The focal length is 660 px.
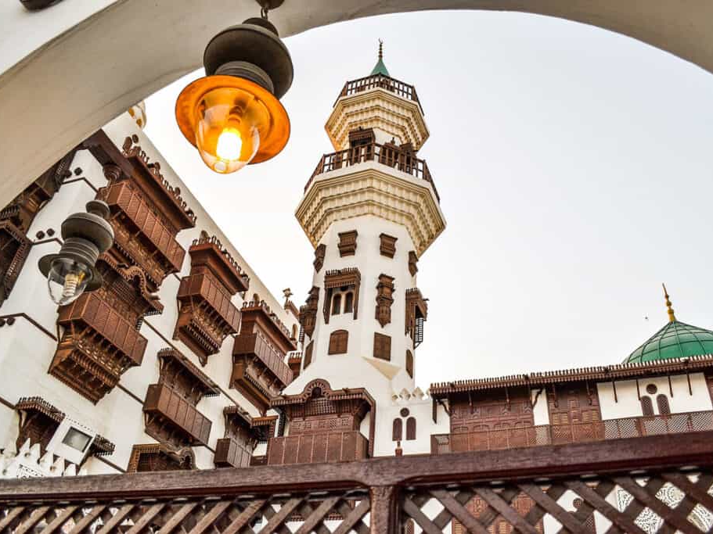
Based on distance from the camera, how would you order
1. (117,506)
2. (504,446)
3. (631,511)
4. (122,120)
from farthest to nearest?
1. (122,120)
2. (504,446)
3. (117,506)
4. (631,511)

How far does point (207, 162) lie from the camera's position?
2.10 m

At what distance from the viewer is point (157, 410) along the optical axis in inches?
745

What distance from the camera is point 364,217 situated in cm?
2342

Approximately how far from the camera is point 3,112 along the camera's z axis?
7.62ft

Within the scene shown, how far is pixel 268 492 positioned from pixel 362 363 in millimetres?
18197

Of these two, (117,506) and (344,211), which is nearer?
(117,506)

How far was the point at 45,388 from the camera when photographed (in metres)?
15.9

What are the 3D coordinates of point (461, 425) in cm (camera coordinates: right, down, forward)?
(293, 443, 1827)

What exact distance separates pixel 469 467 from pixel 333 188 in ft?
73.3

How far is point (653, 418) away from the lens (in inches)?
641

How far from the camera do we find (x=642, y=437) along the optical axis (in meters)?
1.78

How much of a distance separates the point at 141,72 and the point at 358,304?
19098 mm

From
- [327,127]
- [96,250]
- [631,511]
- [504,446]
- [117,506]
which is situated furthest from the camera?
[327,127]

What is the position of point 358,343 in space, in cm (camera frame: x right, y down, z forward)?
(8, 241, 2067)

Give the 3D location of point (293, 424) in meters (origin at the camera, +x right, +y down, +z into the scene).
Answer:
(-1.84, 4.66, 19.39)

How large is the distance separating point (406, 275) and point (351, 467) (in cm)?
2090

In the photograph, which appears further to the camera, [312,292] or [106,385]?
[312,292]

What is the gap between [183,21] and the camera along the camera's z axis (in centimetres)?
246

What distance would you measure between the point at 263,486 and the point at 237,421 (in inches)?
896

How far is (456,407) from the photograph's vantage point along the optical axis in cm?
1860

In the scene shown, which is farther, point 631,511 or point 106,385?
point 106,385

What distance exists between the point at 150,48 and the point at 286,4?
54 centimetres
